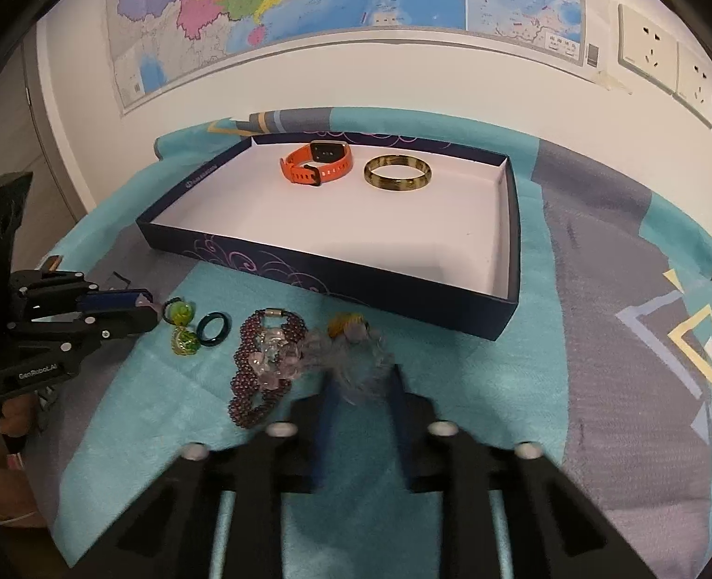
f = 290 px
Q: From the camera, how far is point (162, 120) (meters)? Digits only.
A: 0.434
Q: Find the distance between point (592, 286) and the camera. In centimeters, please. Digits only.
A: 15.1
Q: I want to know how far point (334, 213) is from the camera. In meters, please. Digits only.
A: 0.215
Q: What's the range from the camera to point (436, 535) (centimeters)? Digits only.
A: 7.6
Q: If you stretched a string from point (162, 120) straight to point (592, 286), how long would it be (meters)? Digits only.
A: 0.749
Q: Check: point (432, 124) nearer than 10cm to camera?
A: no
